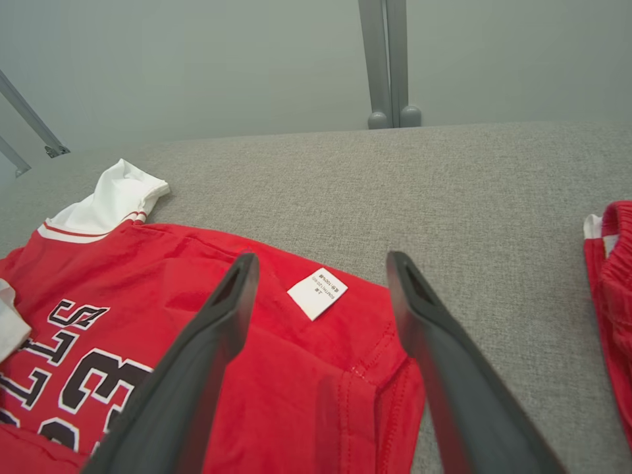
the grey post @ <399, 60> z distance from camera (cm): 51.8
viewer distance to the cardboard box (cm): Cardboard box not visible
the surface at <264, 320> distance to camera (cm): 19.7
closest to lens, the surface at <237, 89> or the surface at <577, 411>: surface at <577, 411>
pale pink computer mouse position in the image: Pale pink computer mouse not found
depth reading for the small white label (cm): 19.9
